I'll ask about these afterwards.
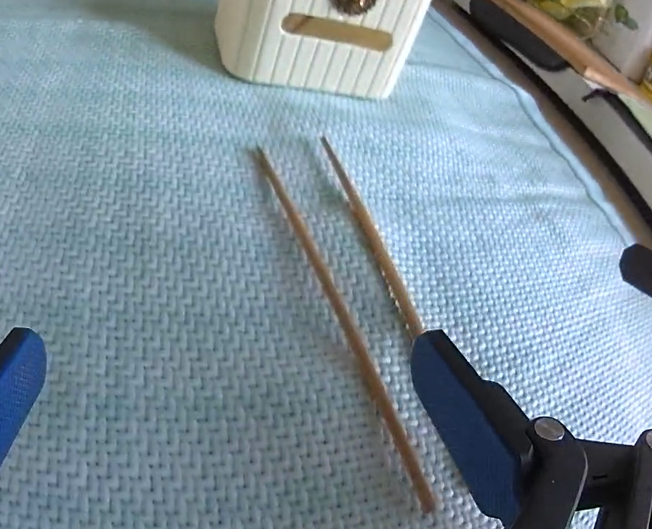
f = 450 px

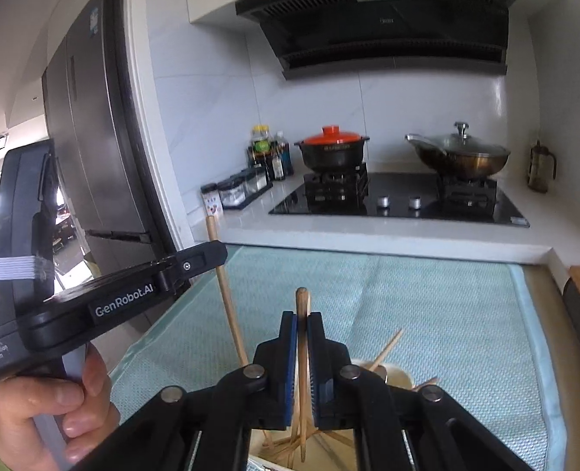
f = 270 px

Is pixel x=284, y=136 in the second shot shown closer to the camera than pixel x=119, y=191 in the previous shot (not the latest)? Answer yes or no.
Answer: No.
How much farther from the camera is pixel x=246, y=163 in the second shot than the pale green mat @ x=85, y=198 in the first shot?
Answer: 88.5 centimeters.
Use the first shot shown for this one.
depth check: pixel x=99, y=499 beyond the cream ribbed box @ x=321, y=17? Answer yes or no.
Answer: No.
